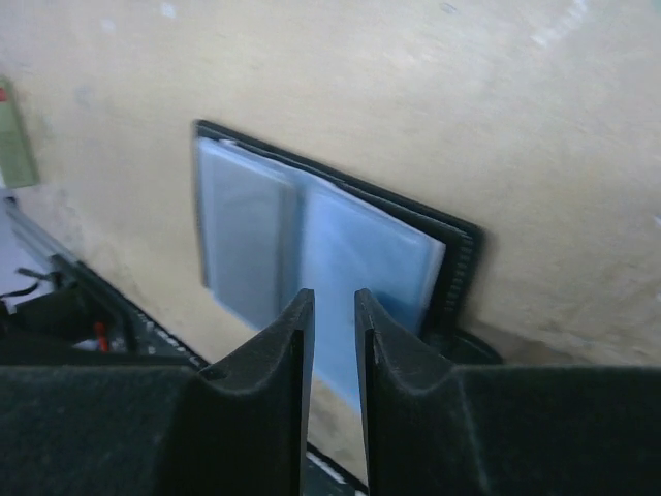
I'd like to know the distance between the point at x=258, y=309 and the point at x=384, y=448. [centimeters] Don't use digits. Fifteen centimetres.
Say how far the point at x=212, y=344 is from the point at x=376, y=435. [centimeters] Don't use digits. Twenty-four centimetres.
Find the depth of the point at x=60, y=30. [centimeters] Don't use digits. Twenty-nine centimetres.
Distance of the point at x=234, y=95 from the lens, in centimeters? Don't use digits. Eighteen centimetres.
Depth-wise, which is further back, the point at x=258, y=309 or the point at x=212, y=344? The point at x=212, y=344.
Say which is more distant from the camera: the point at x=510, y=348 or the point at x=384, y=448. The point at x=510, y=348.
